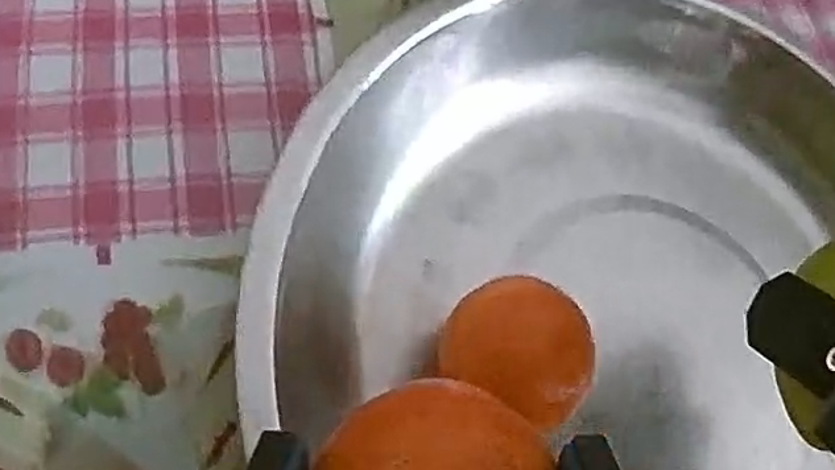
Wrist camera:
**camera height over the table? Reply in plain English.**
The lens's height over the table is 18.4cm.

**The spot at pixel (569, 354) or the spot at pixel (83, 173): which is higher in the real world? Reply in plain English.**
Of the spot at pixel (569, 354) and the spot at pixel (83, 173), the spot at pixel (569, 354) is higher.

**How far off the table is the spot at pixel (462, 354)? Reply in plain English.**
Relative to the table, the height of the spot at pixel (462, 354) is 2.1cm.

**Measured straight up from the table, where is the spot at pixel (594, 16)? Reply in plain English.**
Relative to the table, the height of the spot at pixel (594, 16) is 2.4cm.

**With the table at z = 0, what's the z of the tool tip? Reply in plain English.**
To bring its tips level with the table, the hand must descend 5.6cm.

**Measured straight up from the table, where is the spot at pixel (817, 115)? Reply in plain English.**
Relative to the table, the height of the spot at pixel (817, 115) is 2.3cm.

